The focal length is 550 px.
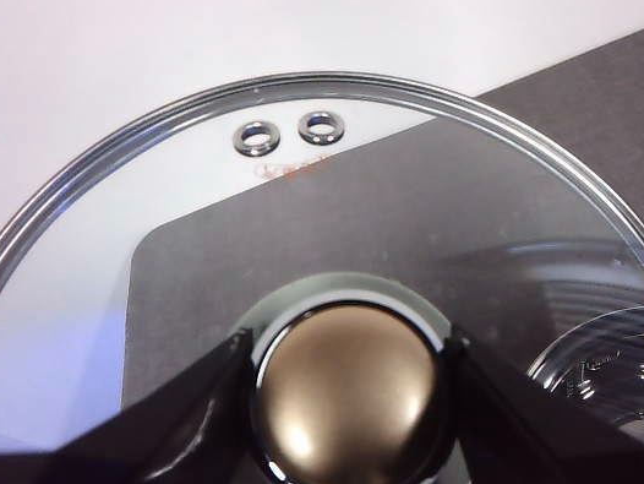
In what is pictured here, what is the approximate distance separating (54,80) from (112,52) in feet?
0.258

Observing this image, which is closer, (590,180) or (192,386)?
(192,386)

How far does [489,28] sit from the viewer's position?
0.698m

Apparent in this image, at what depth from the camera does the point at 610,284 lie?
0.610 ft

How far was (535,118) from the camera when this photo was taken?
2.344ft

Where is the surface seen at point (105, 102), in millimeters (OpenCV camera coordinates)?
(-269, -175, 708)

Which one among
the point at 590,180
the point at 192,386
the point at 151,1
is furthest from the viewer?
the point at 151,1

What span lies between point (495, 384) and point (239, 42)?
64.3 centimetres

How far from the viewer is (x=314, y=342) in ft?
0.368

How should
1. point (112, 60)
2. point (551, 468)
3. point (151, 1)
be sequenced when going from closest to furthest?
point (551, 468) → point (151, 1) → point (112, 60)

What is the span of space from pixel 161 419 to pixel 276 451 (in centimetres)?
2.7

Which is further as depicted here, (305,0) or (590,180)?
(305,0)

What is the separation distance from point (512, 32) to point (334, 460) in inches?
28.36

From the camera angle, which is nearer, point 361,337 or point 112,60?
point 361,337

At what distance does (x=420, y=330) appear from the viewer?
0.114 meters

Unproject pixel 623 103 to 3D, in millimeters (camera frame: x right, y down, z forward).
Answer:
(373, -171, 671)

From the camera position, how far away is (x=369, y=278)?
123mm

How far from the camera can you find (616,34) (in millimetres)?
730

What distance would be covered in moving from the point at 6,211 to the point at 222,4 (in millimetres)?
391

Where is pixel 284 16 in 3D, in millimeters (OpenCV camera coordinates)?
(-44, -265, 653)

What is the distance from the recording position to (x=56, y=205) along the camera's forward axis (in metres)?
0.168

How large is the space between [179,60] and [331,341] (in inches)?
25.13

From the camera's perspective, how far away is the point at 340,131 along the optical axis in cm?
19.3
